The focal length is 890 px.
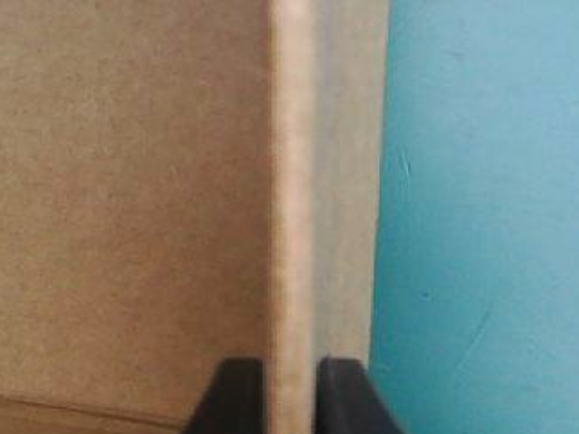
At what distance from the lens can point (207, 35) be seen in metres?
0.178

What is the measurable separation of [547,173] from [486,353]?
60 mm

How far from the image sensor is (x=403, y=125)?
0.284 m

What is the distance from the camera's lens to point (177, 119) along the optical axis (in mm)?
185

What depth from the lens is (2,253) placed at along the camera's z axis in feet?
0.658

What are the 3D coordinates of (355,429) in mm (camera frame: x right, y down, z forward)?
(7, 23, 98)

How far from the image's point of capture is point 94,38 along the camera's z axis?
0.606 feet

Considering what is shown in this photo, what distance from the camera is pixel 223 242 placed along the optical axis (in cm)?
18.8

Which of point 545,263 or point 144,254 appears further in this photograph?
point 545,263

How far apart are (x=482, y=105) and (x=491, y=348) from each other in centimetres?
7.7

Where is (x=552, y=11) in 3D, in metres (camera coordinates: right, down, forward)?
(0.082, -0.064, 0.278)

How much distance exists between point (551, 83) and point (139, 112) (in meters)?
0.147

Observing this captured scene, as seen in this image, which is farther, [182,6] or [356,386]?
[182,6]

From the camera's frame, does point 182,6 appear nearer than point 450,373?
Yes

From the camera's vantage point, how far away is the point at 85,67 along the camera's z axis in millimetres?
187

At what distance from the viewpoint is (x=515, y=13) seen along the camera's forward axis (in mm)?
279

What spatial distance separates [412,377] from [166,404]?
108 millimetres

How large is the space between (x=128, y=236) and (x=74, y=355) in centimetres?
3.2

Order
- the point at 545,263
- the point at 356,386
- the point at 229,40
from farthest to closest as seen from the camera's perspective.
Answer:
the point at 545,263 → the point at 229,40 → the point at 356,386

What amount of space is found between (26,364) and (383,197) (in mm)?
127

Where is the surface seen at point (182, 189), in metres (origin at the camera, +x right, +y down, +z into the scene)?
(-0.023, -0.006, 0.188)

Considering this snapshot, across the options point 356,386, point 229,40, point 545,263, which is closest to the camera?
point 356,386

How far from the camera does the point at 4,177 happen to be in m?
0.196
